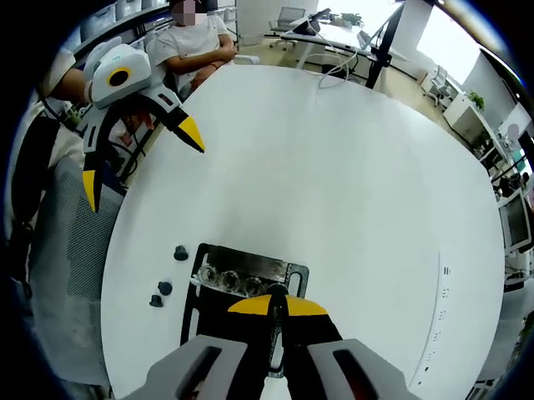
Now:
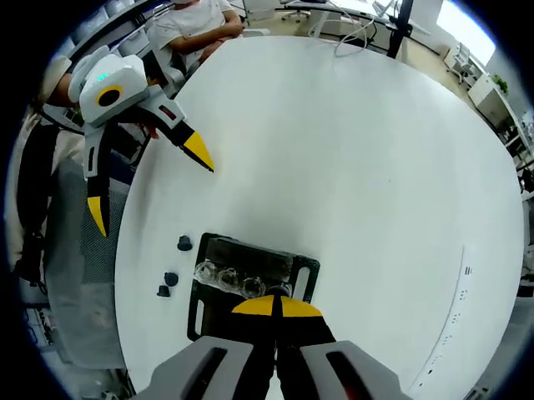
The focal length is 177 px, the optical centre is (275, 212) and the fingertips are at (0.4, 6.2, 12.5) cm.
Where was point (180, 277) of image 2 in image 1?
[174, 286]
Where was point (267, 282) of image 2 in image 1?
[266, 282]
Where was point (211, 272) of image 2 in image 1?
[212, 275]
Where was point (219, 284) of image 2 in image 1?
[220, 286]
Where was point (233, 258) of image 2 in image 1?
[232, 262]
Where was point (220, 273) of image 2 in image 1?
[221, 275]
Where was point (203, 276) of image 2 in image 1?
[203, 279]
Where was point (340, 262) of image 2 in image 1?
[326, 268]
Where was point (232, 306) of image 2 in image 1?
[228, 306]
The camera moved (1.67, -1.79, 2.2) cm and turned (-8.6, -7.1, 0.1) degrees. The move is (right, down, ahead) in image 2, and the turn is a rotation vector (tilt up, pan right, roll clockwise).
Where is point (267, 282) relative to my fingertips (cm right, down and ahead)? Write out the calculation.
In image 1: (266, 282)
Lens distortion: small
Without the rotation = (266, 282) rotated by (8.6, 7.1, -0.1) degrees = (288, 253)
Disparity in y = 253 - 282 = -29 px
Pixels from centre = 253 - 212 = 41 px
Depth = (focal length × move down - pixels from centre × move ahead) / disparity = (177 × (-1.79) - 41 × 2.2) / (-29) = (-316.83 - 90.2) / (-29) = -407.03 / (-29) = 14.0 cm
Right of the camera ≈ -0.7 cm
Down from the camera ≈ 5.9 cm
Offset = (right, down, depth) - fingertips = (-0.7, 5.9, 14.0) - (0.4, 6.2, 12.5) = (-1.1, -0.3, 1.5) cm
Between the fingers? maybe
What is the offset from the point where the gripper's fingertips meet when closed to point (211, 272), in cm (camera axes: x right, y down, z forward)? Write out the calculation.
In image 1: (212, 275)
Lens distortion: small
Without the rotation = (212, 275) rotated by (8.6, 7.1, -0.1) degrees = (238, 245)
Disparity in x = 238 - 211 = 27 px
Pixels from centre = 238 - 275 = -37 px
Depth = (focal length × move right - pixels from centre × move ahead) / disparity = (177 × 1.67 - (-37) × 2.2) / 27 = (295.59 - (-81.4)) / 27 = 376.99 / 27 = 14.0 cm
Right of the camera ≈ -5.5 cm
Down from the camera ≈ 5.3 cm
Offset = (right, down, depth) - fingertips = (-5.5, 5.3, 14.0) - (0.4, 6.2, 12.5) = (-5.9, -0.9, 1.5) cm
Between the fingers? no
